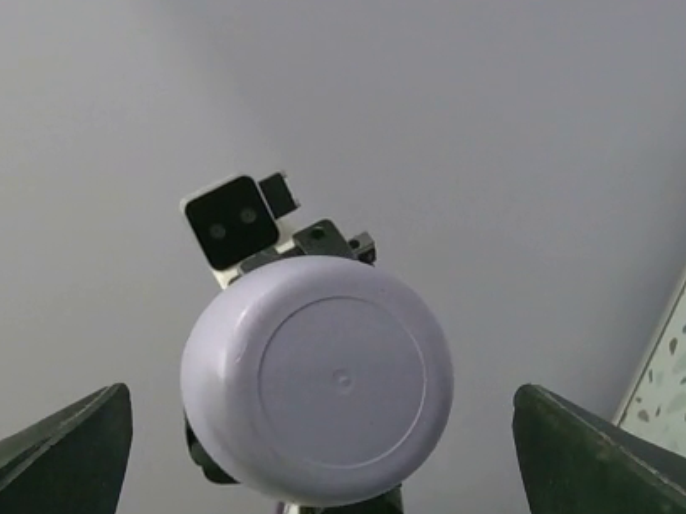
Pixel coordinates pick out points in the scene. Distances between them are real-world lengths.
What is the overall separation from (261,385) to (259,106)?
583mm

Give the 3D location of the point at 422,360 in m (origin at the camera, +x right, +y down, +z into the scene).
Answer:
(0.019, 0.025, 0.157)

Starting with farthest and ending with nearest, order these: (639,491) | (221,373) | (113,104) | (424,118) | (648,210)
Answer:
(648,210)
(424,118)
(113,104)
(221,373)
(639,491)

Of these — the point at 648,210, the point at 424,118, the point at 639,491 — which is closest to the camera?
the point at 639,491

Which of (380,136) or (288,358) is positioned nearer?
(288,358)

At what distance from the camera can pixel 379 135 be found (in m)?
0.72

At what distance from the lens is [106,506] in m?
0.13

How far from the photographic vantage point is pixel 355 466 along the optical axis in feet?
0.49

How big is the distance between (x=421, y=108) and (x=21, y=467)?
669mm

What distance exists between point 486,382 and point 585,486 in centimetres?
71.1

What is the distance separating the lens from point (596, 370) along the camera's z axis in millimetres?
812

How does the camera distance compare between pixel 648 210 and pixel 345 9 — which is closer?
pixel 345 9

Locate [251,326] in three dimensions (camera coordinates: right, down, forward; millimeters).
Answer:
(-21, 16, 150)

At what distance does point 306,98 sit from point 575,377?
46.2 centimetres

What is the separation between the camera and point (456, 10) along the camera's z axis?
71.4cm

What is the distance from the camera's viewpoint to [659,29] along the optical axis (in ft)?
2.47

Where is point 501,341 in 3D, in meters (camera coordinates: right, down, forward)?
(0.189, 0.102, 0.785)

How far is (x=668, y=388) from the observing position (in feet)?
2.37

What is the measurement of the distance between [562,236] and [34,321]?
1.954 feet

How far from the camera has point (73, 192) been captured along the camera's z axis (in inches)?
26.76

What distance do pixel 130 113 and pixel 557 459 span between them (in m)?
0.64

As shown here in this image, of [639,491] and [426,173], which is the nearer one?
[639,491]

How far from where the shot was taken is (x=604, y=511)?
0.313 feet
